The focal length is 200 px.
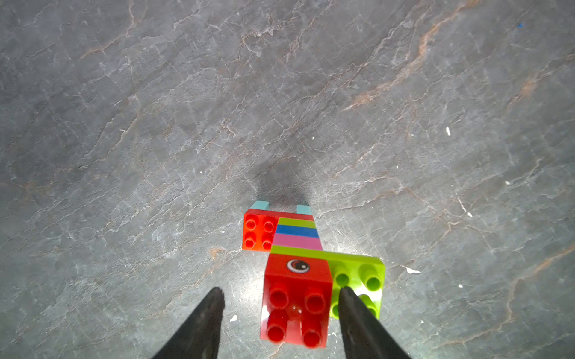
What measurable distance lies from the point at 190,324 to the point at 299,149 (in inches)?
7.30

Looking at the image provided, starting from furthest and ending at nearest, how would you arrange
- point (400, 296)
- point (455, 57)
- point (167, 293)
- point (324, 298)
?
point (167, 293), point (400, 296), point (455, 57), point (324, 298)

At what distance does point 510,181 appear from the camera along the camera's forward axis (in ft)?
0.706

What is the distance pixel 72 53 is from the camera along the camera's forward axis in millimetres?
239

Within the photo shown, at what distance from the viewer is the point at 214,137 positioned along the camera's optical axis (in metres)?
0.235

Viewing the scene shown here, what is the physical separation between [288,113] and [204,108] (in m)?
0.098

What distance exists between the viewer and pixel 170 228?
0.248 m

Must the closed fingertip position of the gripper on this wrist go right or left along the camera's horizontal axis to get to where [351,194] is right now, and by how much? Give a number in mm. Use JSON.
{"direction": "right", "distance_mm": 78}

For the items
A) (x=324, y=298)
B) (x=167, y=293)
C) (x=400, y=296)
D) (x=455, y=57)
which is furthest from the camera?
(x=167, y=293)

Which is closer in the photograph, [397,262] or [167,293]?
[397,262]

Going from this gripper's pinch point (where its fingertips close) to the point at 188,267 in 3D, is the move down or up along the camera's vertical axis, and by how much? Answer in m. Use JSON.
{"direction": "down", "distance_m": 0.053}

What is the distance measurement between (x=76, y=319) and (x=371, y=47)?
0.487 m

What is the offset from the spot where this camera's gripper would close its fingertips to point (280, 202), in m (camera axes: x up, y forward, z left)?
(0.024, 0.141, 0.003)

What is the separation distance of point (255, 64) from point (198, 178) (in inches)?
5.48

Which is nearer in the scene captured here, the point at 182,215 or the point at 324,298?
the point at 324,298

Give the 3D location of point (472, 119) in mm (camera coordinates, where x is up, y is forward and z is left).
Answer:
(59, 213, -202)

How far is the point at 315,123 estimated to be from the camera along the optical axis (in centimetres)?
22.5

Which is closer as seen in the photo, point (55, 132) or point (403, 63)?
point (403, 63)

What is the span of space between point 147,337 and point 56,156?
0.246 metres

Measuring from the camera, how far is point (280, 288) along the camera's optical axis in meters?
0.084

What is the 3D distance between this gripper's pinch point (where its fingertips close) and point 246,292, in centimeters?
17.9

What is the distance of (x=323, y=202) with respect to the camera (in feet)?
0.761

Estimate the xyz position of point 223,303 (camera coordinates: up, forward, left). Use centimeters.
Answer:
(-5.4, 9.3, 2.7)

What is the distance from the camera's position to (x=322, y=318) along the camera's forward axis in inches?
3.35

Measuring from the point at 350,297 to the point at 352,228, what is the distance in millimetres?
157

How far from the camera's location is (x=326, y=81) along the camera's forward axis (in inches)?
8.68

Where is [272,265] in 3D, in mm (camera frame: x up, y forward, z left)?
(-38, 95, 4)
